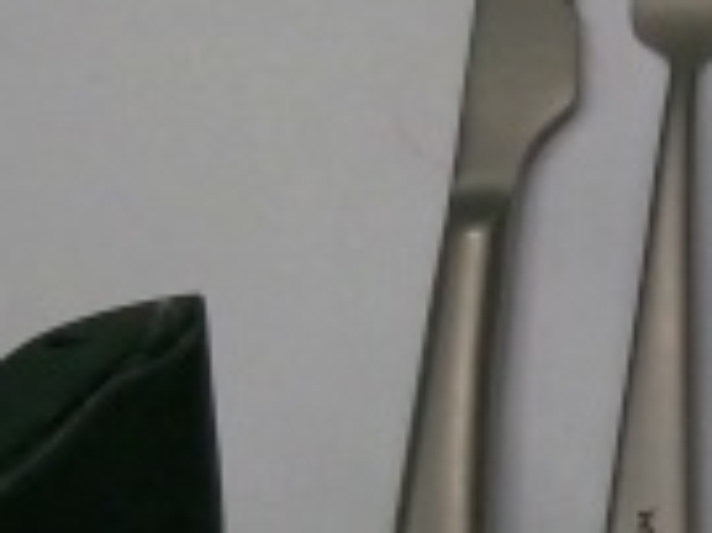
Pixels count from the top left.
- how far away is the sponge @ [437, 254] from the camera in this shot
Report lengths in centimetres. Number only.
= Sponge not found.
- Using depth, how far is point [440, 461] from point [630, 44]? Report lengths in centimetres. Number only.
= 9.1
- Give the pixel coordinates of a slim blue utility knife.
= Slim blue utility knife not found.
- Tell me if point [7, 81] is farther away than point [71, 398]. Reply YES or NO.
= YES.
- Please tell me the depth of the knife @ [487, 271] as seen from the camera. Report lengths in centimetres. Number only.
= 18.2
